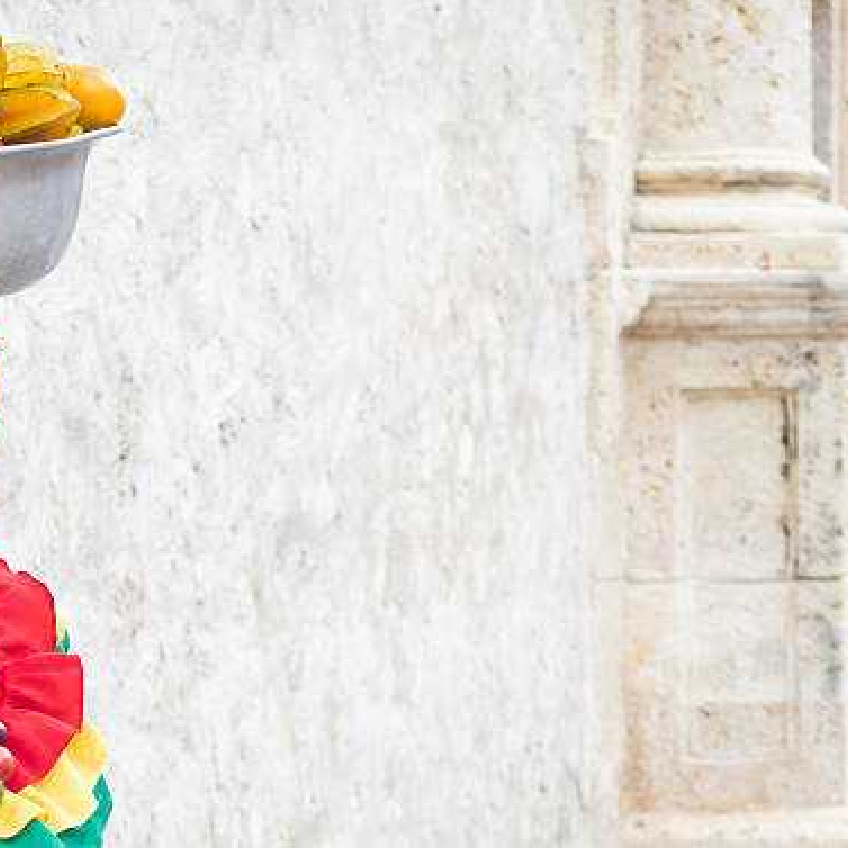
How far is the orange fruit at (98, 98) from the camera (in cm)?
216.2
